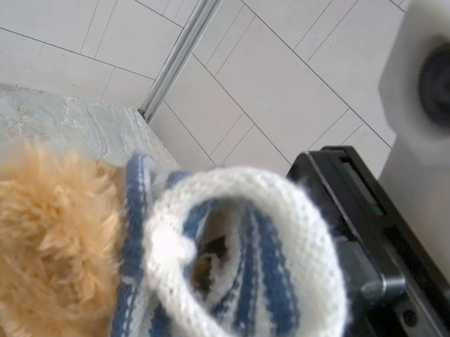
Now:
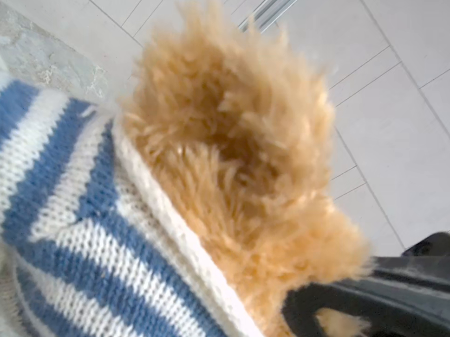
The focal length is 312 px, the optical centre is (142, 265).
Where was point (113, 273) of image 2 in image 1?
moved
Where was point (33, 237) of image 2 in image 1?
moved
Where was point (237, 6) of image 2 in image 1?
out of view
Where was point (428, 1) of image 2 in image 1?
out of view
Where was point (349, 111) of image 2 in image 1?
[328, 53]
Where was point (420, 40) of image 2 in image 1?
out of view
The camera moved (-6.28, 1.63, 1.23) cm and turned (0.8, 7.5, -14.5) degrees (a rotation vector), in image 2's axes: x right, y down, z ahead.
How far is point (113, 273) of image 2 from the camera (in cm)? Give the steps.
Same point in image 1: it moved, so can't triangulate
Estimated depth: about 7.8 cm
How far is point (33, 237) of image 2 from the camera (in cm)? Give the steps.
Same point in image 1: it moved, so can't triangulate
Estimated depth: about 7.8 cm
